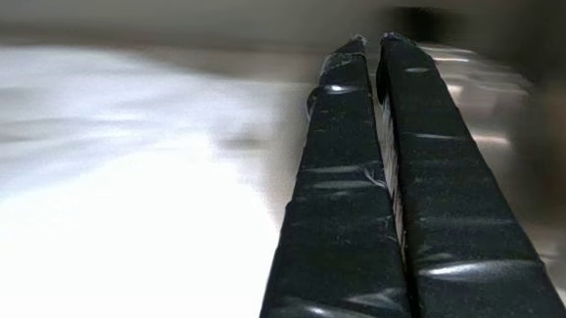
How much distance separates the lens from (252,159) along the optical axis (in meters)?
0.66

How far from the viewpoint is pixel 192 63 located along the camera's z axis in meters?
0.72

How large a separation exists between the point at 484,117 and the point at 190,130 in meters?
0.30

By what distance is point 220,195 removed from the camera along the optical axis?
0.62 metres

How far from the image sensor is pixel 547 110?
614mm

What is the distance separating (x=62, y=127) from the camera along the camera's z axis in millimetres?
643

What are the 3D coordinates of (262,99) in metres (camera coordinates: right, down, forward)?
(-0.022, -0.068, 0.700)

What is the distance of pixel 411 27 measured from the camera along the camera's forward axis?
2.186 feet

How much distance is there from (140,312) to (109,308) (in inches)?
1.01

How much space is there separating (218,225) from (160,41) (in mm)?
256

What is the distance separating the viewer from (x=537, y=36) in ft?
2.13

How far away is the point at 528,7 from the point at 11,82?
1.869 feet

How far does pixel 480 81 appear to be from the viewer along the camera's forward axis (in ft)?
2.03

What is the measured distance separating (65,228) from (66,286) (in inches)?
2.21

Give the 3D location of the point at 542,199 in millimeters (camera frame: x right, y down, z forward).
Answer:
(257, 39, 609)

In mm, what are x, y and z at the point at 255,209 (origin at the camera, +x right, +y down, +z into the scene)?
(-27, 48, 624)

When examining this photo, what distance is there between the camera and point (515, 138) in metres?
0.61

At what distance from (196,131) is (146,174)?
68 millimetres
